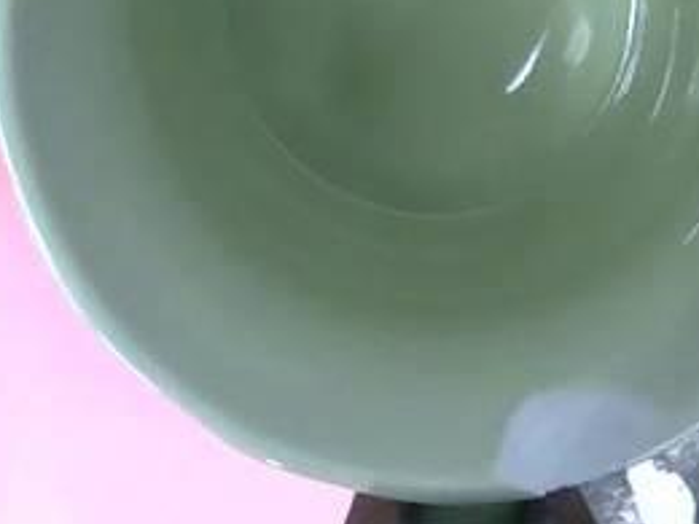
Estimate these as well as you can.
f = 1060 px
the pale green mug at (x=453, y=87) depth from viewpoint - 17 centimetres
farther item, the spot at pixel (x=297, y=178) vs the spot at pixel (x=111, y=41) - the spot at pixel (x=297, y=178)
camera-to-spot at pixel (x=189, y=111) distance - 14 centimetres
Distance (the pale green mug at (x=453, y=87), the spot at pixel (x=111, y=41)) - 6 centimetres
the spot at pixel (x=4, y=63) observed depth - 10 centimetres
